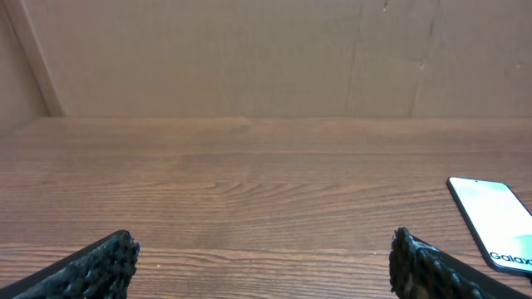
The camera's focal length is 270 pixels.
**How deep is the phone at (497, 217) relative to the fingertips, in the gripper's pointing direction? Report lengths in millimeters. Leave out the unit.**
186

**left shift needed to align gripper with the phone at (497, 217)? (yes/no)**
No

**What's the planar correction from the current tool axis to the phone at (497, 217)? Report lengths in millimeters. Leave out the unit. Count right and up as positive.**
(281, -144)

